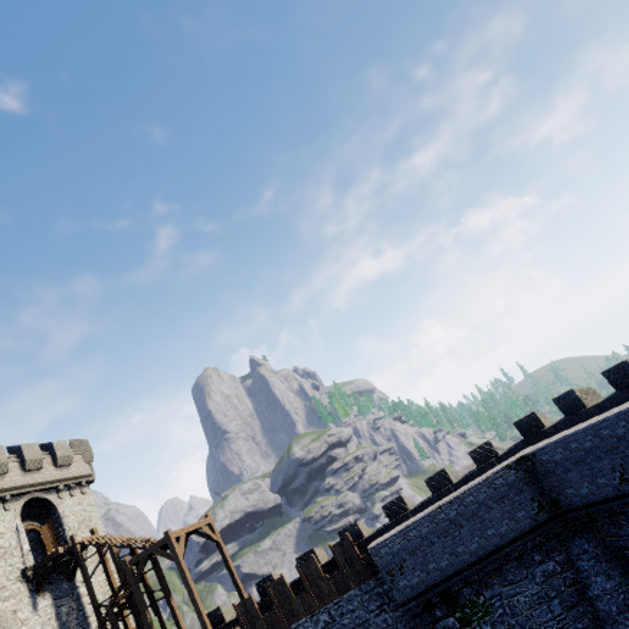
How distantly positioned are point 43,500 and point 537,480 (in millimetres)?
30563

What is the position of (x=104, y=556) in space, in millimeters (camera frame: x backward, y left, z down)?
(-27448, 12402, 14237)

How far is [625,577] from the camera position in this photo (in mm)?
17895

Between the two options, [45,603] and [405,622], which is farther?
[45,603]

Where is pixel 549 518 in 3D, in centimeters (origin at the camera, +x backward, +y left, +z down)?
(-1944, -990, 857)

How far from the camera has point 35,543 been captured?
33.4 metres

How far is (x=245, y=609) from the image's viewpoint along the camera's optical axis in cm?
2328

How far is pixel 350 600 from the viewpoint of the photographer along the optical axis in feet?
71.6

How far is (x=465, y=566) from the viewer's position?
2009 centimetres

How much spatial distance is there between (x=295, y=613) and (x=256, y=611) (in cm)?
205

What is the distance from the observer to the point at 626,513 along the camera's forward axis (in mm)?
17557

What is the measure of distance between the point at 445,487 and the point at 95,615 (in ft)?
70.1

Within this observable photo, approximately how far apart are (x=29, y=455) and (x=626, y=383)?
34.9m

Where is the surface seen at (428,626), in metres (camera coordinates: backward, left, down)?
(-20.61, -5.08, 13.86)

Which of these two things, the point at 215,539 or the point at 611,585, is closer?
the point at 611,585

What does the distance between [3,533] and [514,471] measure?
28.8m

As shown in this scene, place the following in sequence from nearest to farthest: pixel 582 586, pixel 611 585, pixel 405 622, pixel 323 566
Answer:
pixel 611 585, pixel 582 586, pixel 405 622, pixel 323 566

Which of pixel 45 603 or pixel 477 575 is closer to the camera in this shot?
pixel 477 575

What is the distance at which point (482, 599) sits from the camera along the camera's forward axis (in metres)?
20.1

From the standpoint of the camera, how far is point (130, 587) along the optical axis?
2670cm

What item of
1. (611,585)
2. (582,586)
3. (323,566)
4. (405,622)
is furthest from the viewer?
(323,566)

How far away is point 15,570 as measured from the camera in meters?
26.8

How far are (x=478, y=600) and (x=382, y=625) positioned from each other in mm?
4534
